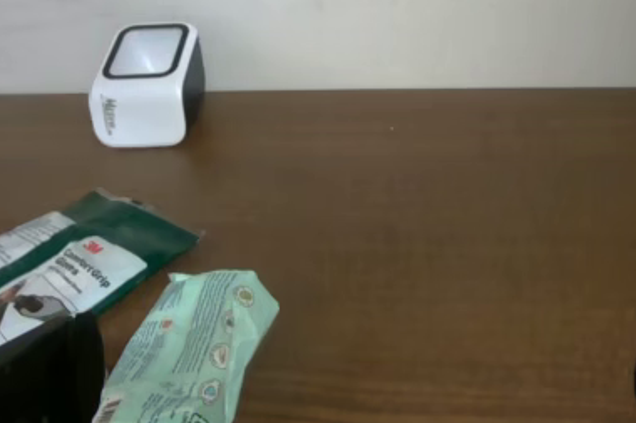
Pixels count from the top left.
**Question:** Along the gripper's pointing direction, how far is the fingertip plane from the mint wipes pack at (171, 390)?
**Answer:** 10.5 cm

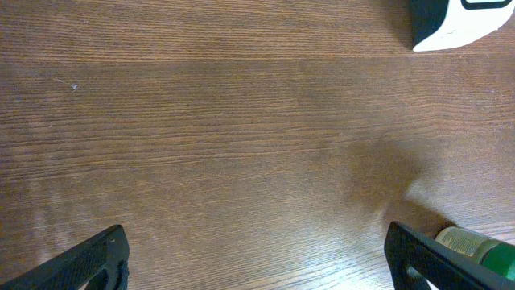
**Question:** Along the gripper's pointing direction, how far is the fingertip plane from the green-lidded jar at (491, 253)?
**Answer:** 12.8 cm

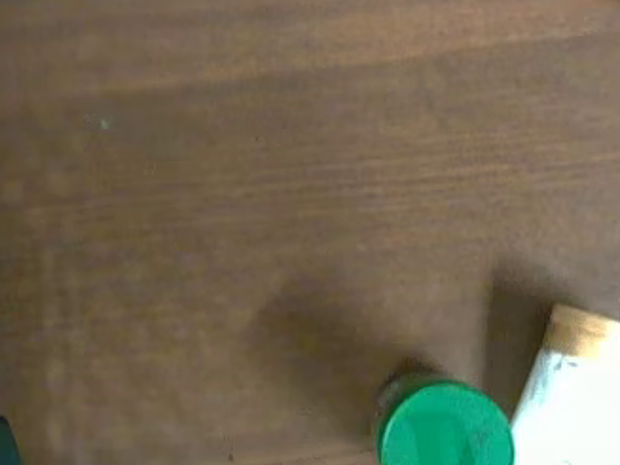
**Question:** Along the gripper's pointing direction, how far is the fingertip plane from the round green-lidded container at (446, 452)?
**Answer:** 15.1 cm

